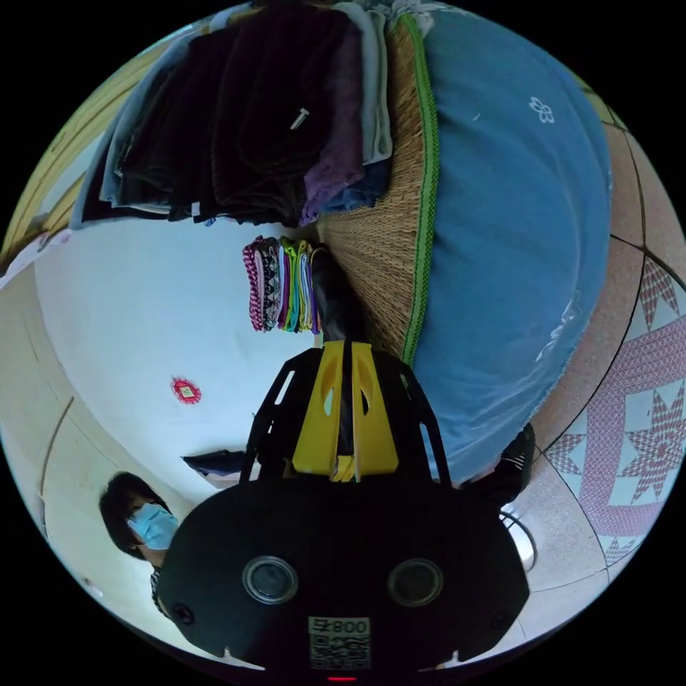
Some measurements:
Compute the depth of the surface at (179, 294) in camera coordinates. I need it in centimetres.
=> about 116.8 cm
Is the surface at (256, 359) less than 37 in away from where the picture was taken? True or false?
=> false
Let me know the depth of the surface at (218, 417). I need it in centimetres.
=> about 189.3 cm
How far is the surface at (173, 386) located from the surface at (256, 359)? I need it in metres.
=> about 0.976 m
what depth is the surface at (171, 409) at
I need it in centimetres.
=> about 166.5 cm
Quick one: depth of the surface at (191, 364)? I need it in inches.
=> about 58.6 in
